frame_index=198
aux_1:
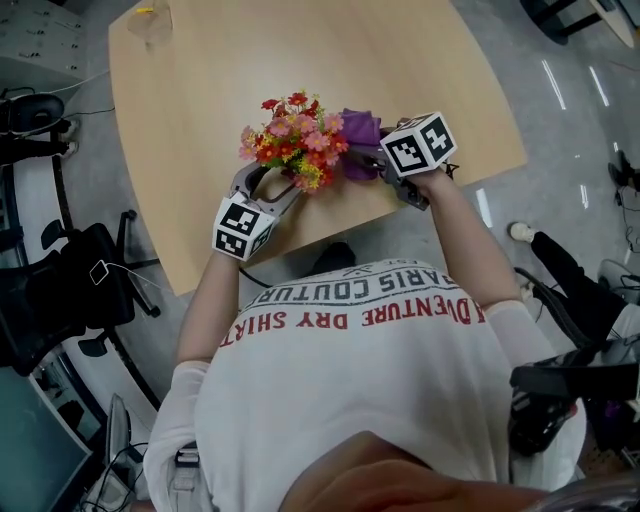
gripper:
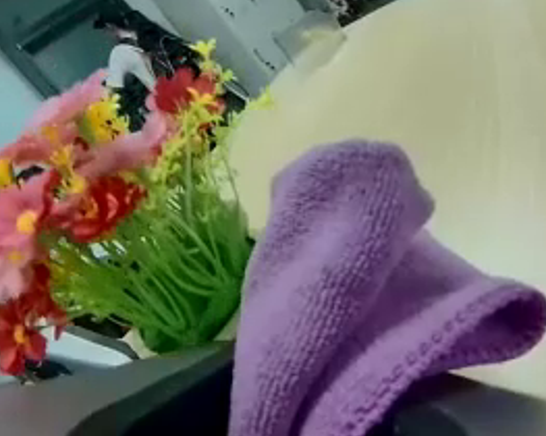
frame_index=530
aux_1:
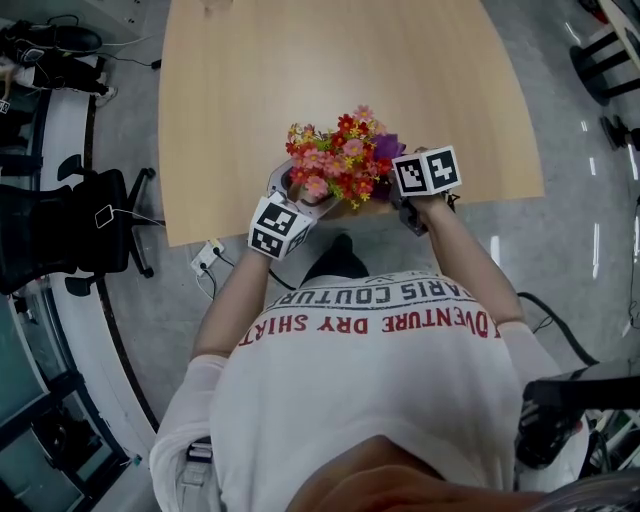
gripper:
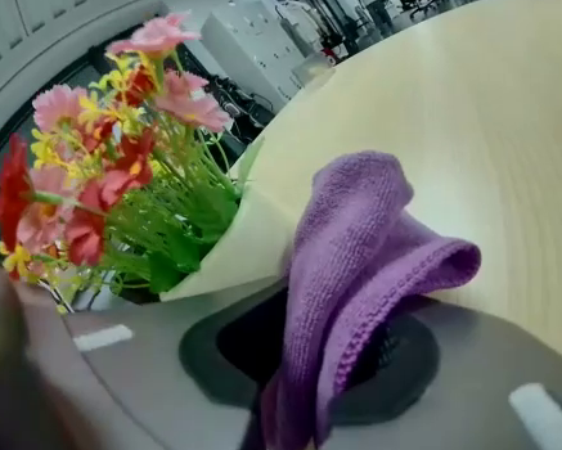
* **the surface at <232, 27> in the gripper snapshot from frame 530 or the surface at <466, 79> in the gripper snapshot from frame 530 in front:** surface at <466, 79> in the gripper snapshot from frame 530
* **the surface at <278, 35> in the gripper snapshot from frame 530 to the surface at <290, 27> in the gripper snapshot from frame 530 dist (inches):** 29
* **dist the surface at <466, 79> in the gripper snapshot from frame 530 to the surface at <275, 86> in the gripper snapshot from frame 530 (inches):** 83
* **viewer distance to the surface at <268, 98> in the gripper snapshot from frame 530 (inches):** 77
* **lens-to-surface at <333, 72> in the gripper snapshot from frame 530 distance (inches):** 22
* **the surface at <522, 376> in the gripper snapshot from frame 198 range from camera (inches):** 5
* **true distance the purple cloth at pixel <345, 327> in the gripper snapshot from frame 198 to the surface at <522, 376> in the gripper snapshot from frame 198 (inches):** 5
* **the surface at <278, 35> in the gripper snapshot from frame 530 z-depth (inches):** 69
